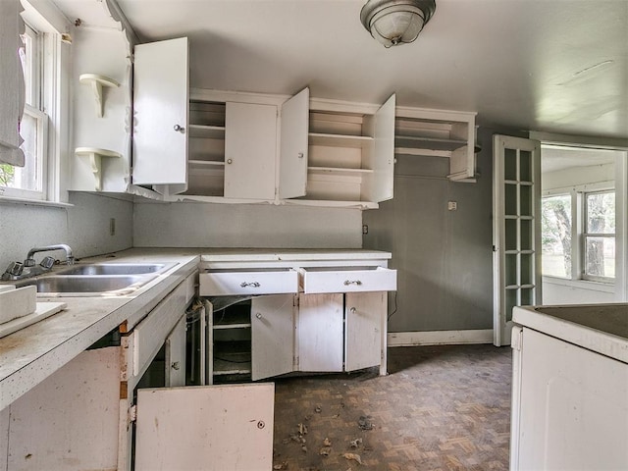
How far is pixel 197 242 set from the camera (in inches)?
98.7

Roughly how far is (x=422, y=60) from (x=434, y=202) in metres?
1.37

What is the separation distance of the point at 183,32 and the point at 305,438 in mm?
2115

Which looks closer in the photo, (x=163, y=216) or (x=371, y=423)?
(x=371, y=423)

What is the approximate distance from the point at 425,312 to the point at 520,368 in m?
2.10

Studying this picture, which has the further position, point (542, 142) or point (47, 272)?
point (542, 142)

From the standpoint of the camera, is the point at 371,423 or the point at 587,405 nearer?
the point at 587,405

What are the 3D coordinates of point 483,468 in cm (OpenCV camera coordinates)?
(72, 99, 137)

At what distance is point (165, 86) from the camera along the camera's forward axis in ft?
5.41

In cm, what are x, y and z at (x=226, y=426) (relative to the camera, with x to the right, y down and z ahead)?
(-24, 52, 88)

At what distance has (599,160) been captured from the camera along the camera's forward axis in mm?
4156

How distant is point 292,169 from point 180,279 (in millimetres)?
1165

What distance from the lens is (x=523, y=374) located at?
0.88 m

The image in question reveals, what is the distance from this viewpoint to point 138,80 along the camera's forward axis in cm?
163

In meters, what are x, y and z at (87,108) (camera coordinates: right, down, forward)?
(-1.06, -0.60, 1.51)

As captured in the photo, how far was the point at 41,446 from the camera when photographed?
724 mm

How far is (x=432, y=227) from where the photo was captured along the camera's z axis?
2.95m

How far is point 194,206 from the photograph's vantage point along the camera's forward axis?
2502 mm

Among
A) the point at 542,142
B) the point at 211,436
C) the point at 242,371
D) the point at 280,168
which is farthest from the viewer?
the point at 542,142

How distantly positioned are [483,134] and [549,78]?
1.02 meters

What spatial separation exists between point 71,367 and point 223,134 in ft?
6.70

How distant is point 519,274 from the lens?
9.91 feet

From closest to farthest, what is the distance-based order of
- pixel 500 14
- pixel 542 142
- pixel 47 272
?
1. pixel 47 272
2. pixel 500 14
3. pixel 542 142
